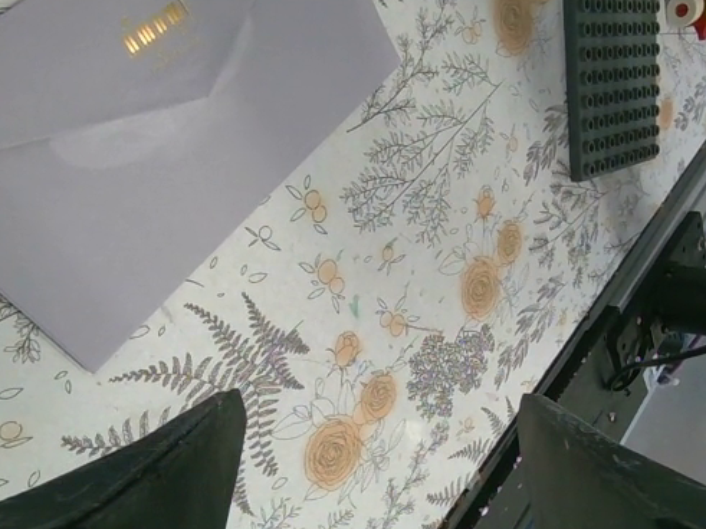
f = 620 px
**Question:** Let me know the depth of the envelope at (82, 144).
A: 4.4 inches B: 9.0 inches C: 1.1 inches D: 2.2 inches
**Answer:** B

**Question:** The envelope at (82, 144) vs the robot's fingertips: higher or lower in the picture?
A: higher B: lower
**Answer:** A

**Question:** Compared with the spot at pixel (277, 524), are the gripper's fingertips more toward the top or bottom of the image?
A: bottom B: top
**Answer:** B

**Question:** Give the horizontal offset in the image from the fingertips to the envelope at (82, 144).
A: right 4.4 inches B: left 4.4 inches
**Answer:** B

